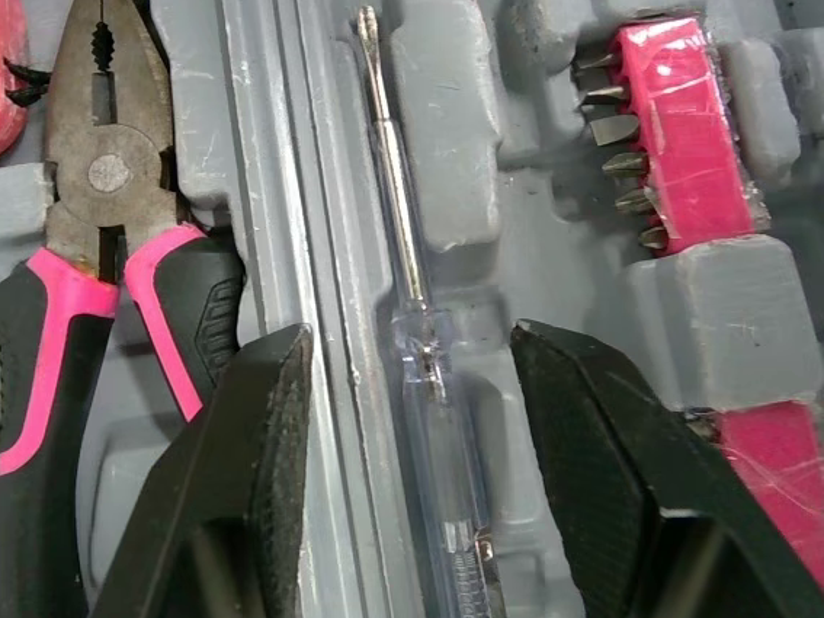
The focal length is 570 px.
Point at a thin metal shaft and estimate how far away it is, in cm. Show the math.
Pixel: (396, 175)
Endpoints: (367, 5), (415, 300)
Apparent span = √((415 - 367)² + (300 - 5)²) = 299 px
Physical span ≈ 6.3 cm
Depth = focal length · physical span / apparent span = 570 · 6.3 / 299 = 12.0 cm
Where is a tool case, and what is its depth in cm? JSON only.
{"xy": [490, 16], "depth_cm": 12.7}
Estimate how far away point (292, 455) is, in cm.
8.4
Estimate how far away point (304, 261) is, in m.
0.11
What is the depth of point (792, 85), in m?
0.11
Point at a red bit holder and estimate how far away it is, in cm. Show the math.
Pixel: (683, 162)
Endpoints: (634, 25), (692, 245)
Apparent span = √((692 - 634)² + (245 - 25)²) = 228 px
Physical span ≈ 4.5 cm
Depth = focal length · physical span / apparent span = 570 · 4.5 / 228 = 11.2 cm
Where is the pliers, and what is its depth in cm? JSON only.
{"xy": [108, 111], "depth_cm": 11.7}
